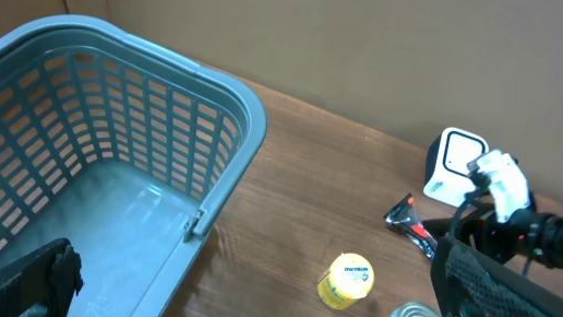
Input: how far ahead of the gripper tips is the yellow can along its axis
Measure in m. No need to be exact. Reply in plain English.
Output: About 0.26 m.
Input: To get the tool pointing straight at the yellow can, which way do I go and by how much in m? No need to be exact. Reply in plain English.
Output: I'd say 0.12 m to the right and 0.31 m down.
